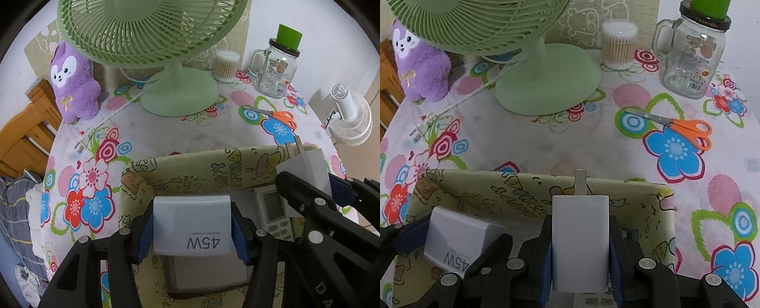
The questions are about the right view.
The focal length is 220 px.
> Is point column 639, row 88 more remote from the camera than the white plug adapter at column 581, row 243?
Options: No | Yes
Yes
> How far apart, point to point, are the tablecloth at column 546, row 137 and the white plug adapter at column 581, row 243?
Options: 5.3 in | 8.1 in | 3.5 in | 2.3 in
8.1 in
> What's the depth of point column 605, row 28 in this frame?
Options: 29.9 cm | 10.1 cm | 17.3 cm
29.9 cm
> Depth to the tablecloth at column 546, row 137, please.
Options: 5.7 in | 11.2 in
11.2 in
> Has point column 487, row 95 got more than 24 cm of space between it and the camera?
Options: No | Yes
Yes
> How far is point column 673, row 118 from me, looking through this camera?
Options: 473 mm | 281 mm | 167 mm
281 mm
